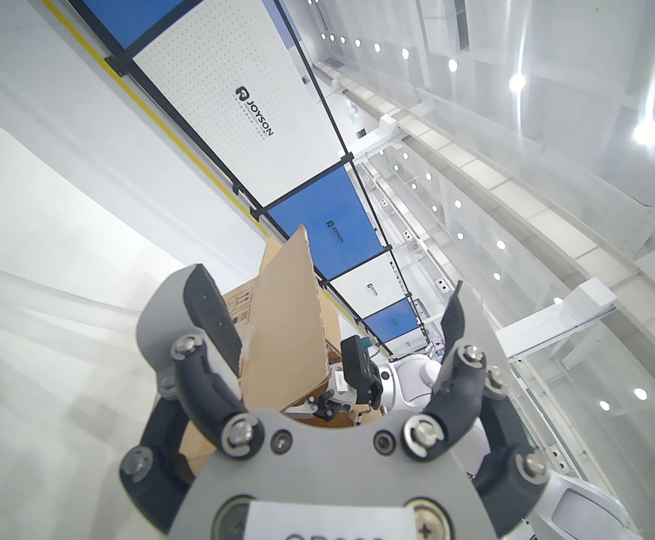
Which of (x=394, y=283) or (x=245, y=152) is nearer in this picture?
(x=245, y=152)

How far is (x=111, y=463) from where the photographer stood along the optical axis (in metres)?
0.231

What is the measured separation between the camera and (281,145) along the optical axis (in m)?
2.122

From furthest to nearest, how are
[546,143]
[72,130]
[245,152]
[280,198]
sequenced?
1. [546,143]
2. [280,198]
3. [245,152]
4. [72,130]

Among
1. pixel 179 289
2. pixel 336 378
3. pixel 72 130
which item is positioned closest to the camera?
pixel 179 289

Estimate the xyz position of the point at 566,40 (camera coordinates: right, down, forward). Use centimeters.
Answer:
(352.4, -351.6, 315.8)

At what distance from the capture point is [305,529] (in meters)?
0.043

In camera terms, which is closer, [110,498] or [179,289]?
[179,289]

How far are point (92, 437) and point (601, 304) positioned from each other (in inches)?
241.25

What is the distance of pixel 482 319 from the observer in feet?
0.311

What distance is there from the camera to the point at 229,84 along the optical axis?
1730mm

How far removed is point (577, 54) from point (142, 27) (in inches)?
215.47

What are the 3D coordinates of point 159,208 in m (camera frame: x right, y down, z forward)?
(-1.000, -0.348, 1.353)

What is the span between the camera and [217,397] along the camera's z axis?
0.067 m

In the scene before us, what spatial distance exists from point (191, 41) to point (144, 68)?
1.235 feet

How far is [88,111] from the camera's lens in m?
1.162

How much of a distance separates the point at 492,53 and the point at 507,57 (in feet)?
1.265

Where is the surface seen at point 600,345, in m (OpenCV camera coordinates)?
(5.360, 1.545, 4.507)

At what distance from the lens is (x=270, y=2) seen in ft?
4.830

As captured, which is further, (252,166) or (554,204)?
(554,204)

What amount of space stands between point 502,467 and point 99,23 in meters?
2.536

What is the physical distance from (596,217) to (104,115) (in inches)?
267.34

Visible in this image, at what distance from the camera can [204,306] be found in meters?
0.097
